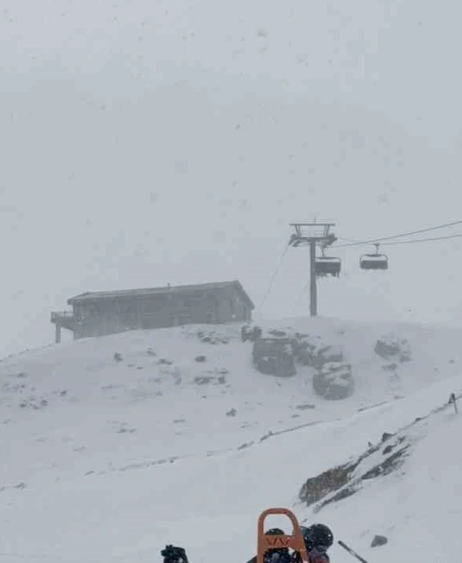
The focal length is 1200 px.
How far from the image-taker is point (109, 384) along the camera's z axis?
194 ft

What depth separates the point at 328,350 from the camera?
6343cm

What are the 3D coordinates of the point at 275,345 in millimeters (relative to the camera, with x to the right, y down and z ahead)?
(2287, 3299, 62478)

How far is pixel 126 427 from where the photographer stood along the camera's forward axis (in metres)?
52.0

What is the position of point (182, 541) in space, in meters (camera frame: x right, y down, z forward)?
(-0.98, 5.22, 23.98)

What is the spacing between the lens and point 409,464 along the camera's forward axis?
899 inches

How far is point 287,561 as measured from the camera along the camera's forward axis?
9388 mm

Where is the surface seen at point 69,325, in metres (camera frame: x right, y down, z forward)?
(-10.20, 2.82, 76.95)

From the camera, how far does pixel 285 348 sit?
62.4m

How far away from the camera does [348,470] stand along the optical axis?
25.3 meters

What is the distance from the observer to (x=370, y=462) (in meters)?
24.7

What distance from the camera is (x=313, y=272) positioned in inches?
2200
